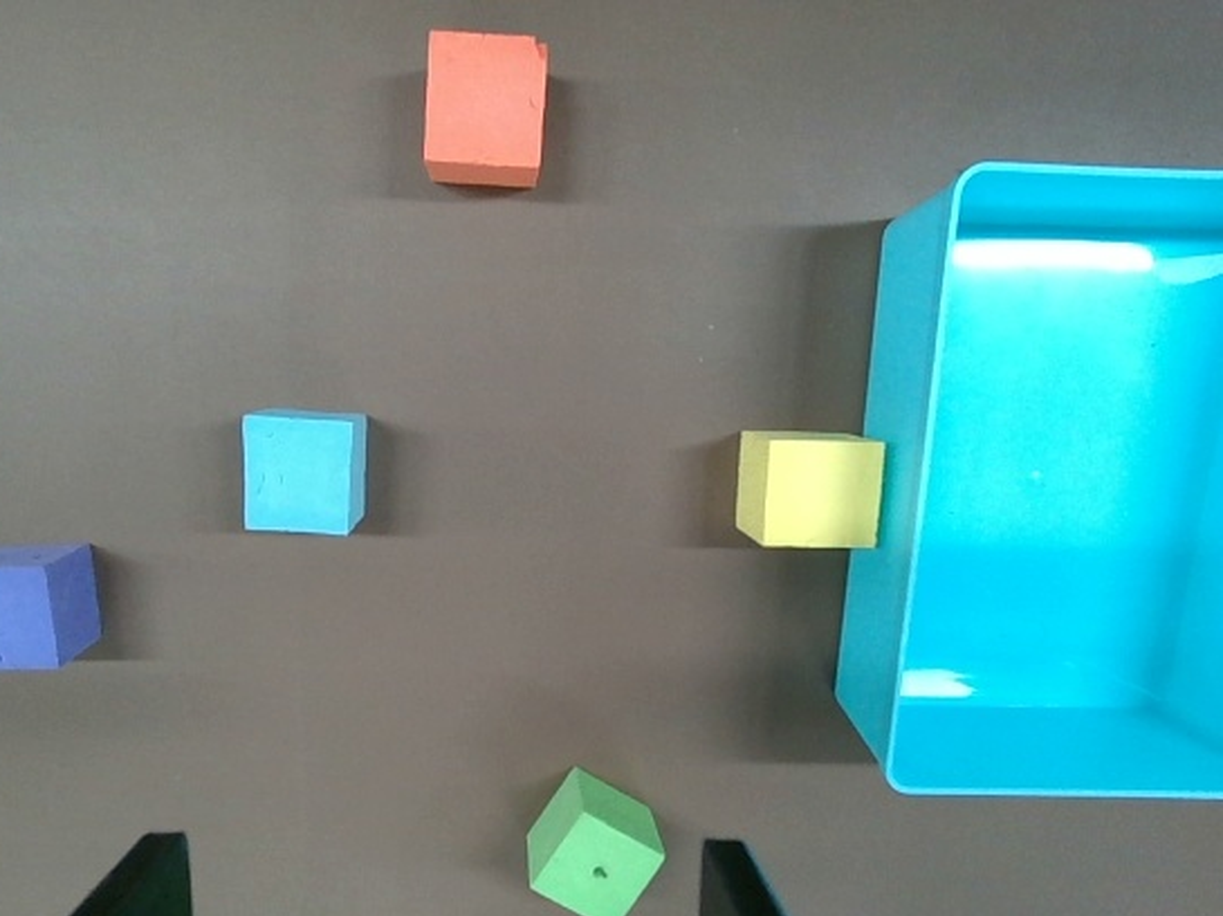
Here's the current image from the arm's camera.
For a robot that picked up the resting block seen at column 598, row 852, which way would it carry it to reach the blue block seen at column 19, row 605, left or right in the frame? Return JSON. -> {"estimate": "left"}
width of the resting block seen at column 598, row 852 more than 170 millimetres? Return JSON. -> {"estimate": false}
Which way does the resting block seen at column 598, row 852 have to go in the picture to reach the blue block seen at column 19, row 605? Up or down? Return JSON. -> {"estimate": "up"}
